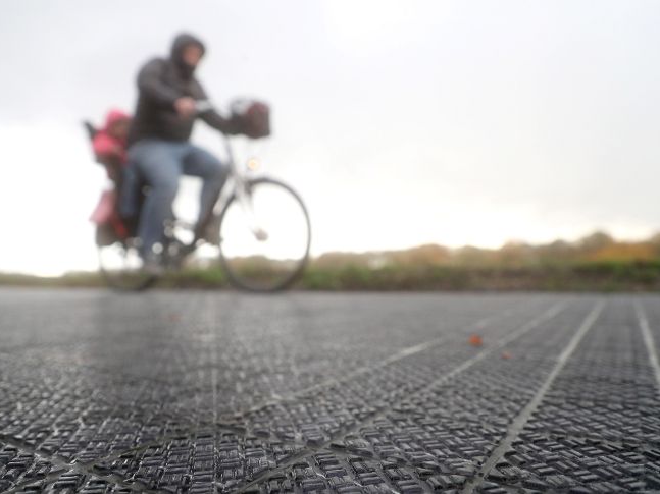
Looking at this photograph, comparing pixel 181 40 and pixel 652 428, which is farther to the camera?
pixel 181 40

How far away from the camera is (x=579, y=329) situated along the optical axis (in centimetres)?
298

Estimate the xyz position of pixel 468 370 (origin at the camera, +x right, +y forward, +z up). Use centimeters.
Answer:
(47, 177, -41)

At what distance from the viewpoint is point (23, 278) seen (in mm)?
12048

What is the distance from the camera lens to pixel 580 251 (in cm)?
971

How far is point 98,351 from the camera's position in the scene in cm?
219

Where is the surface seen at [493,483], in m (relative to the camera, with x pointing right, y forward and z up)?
(0.26, 0.83, -0.37)

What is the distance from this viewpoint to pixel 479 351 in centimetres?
216

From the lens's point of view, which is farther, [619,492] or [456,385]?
[456,385]

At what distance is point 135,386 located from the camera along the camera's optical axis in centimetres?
153

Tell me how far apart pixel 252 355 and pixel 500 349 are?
1.03 metres

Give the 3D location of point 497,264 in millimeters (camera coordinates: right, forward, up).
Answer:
(3038, 9582, -315)

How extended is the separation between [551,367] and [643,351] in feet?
2.02

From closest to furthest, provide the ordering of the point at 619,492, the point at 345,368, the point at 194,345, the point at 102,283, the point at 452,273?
the point at 619,492
the point at 345,368
the point at 194,345
the point at 452,273
the point at 102,283

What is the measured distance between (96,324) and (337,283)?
590 cm

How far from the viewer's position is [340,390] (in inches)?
57.6

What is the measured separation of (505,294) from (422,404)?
6148 millimetres

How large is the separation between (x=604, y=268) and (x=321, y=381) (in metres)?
8.41

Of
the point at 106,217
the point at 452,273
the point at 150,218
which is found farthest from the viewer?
the point at 452,273

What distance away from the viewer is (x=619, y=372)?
174 cm

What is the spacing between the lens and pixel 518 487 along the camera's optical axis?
81cm

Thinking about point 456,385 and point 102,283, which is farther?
point 102,283

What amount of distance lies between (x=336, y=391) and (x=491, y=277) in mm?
8086
